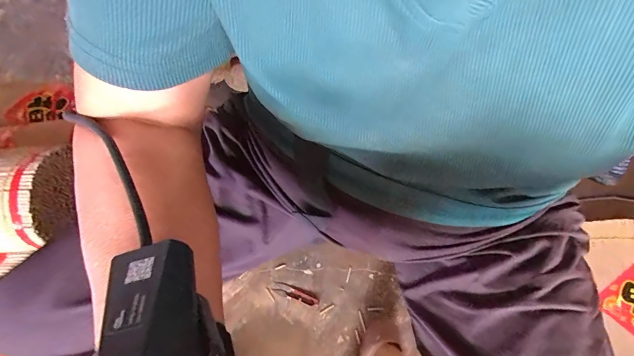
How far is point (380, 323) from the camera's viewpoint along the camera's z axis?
0.68 meters

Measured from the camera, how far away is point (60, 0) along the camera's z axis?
1130 mm

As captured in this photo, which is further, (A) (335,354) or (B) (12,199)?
(A) (335,354)

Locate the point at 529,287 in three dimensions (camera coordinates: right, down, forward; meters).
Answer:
(0.182, 0.094, 0.286)

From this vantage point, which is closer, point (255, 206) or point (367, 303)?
point (255, 206)

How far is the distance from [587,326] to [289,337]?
1.791ft

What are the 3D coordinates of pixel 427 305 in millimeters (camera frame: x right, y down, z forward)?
(113, 130, 340)

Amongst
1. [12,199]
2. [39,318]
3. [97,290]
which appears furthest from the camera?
[12,199]

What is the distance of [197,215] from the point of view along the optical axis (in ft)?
0.70

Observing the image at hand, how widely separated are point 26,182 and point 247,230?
261 millimetres

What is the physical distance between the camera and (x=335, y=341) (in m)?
0.68

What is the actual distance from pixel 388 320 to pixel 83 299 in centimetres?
56.5

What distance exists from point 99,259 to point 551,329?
1.087 ft

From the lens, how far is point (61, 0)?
1.14 metres

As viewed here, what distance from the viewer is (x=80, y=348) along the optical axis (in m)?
0.29

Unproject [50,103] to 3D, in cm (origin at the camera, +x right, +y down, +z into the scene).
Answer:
(-50.0, -14.0, 62.5)

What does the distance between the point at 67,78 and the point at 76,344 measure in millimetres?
1032

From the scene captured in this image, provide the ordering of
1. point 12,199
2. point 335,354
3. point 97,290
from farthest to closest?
point 335,354
point 12,199
point 97,290

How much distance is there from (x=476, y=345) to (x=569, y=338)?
2.77 inches

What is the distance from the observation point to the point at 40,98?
62.4cm

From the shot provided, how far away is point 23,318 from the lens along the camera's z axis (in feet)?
0.85

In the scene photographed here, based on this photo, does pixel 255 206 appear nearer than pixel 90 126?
No

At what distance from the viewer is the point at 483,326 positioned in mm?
299
